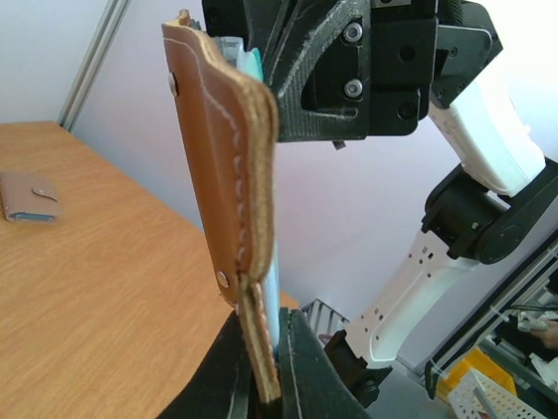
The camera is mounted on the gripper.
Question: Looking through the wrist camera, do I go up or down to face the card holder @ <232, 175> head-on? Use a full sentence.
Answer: For the jaws to point directly at the card holder @ <232, 175>, the camera frame direction is up.

